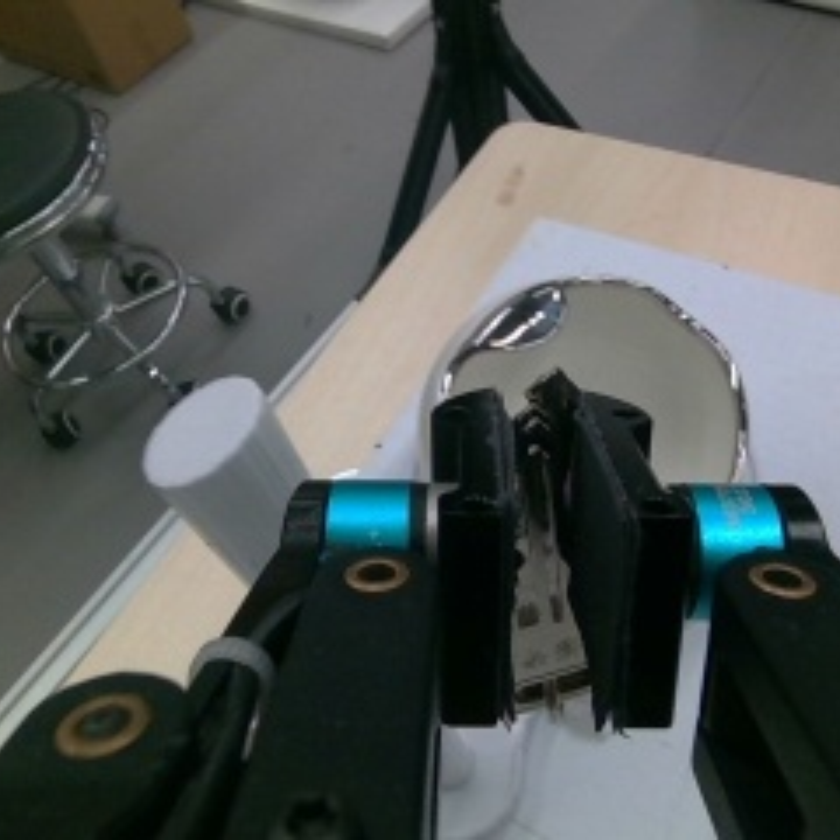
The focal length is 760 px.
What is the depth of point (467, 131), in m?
1.316
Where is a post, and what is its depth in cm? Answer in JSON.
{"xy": [222, 449], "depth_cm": 10.3}
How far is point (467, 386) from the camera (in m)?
0.299
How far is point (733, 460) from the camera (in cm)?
30.4
